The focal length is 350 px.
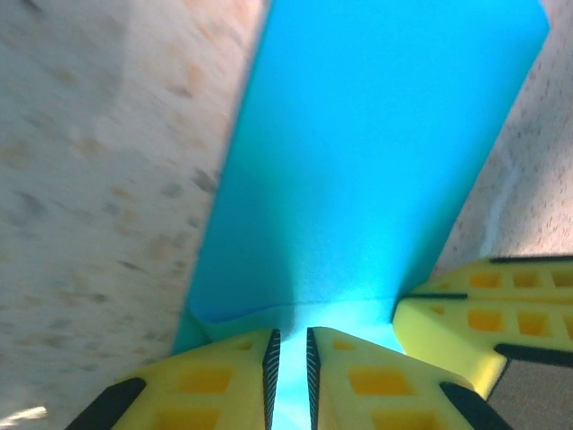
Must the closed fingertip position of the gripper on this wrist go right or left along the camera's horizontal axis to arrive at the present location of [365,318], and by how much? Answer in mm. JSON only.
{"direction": "right", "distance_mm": 25}

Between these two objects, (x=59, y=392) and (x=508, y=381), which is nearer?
(x=59, y=392)

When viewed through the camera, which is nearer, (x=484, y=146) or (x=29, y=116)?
(x=29, y=116)

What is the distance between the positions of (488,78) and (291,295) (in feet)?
0.29

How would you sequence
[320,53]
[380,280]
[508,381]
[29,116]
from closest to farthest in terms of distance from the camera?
[29,116] → [320,53] → [508,381] → [380,280]

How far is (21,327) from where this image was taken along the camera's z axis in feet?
0.18

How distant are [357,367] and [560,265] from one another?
0.09 meters

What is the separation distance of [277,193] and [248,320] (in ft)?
0.11

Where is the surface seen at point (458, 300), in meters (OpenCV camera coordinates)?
(0.056, 0.028, 0.113)

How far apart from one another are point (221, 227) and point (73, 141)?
0.03m

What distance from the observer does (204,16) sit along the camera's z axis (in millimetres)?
54

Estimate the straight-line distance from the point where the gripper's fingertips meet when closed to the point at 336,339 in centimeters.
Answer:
1.8

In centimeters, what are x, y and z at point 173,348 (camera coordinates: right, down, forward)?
(-2.5, 2.9, 7.5)

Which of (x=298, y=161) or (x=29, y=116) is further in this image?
(x=298, y=161)

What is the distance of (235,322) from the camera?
8.3 cm

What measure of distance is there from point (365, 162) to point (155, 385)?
6.6 centimetres

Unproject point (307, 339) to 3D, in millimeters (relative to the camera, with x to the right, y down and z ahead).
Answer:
(5, 32, 90)

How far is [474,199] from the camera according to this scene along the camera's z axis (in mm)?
129

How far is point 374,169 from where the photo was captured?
0.09 metres

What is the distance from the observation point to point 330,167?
0.267 feet

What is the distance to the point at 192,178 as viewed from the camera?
0.06 meters

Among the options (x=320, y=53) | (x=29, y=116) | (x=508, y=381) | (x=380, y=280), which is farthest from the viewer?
(x=380, y=280)

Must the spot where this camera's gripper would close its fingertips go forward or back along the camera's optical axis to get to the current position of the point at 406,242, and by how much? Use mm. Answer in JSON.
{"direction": "forward", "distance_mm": 19}

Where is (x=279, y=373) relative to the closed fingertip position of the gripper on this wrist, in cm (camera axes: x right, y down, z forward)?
(-0.3, 1.1, 0.7)

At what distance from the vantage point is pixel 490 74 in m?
0.10

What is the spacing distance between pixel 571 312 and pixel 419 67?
80 millimetres

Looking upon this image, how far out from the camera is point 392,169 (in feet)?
0.31
